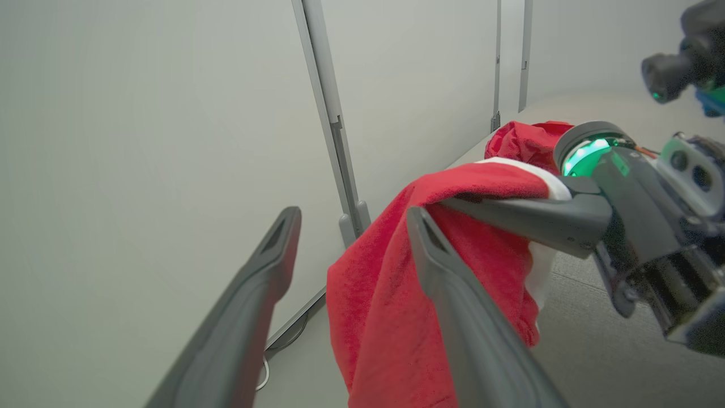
Q1. How far off is the surface at (484, 211) from whoever took this picture in cm?
A1. 12.4

Q2. How far off is the surface at (580, 81) from whoever took this picture in cm?
A2. 109.7

Q3. How far off is the surface at (59, 289) from whoever took this picture in cm?
A3. 36.6

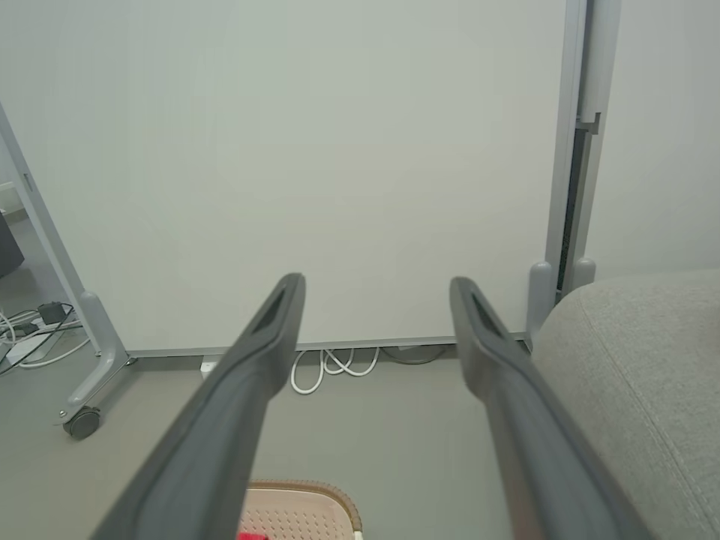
Q4. How far off is the surface at (513, 169) from whoever took this picture in cm?
A4. 60.3

Q5. How far off is the surface at (170, 388) from whoever took this picture in cm?
A5. 86.7

Q6. How far off is the surface at (25, 323) from whoever took this picture in cm?
A6. 116.3

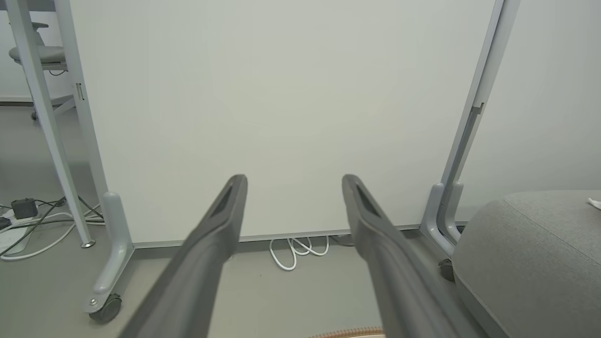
Q7. How far off is the surface at (121, 118) from whoever took this picture in cm?
A7. 57.0

Q8. How far off is the surface at (189, 111) from whoever took this picture in cm?
A8. 59.0

Q9. How far off is the surface at (574, 200) from whoever took this picture in cm?
A9. 51.5

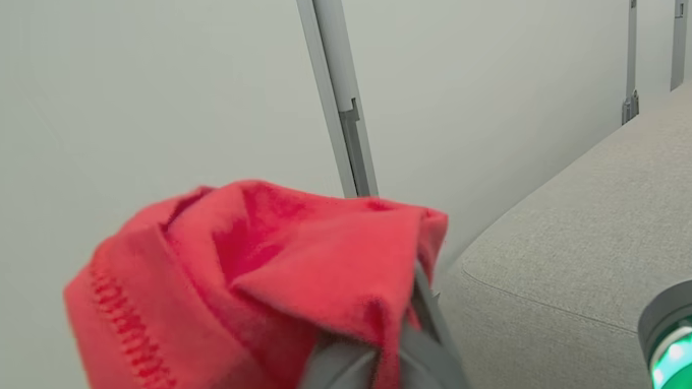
Q10. How far off is the surface at (505, 47) from whoever took this picture in cm?
A10. 99.5

Q11. How far off is the surface at (530, 33) from whoever took this picture in cm?
A11. 105.0

Q12. How far off is the surface at (494, 377) from whoever took this picture in cm?
A12. 52.5

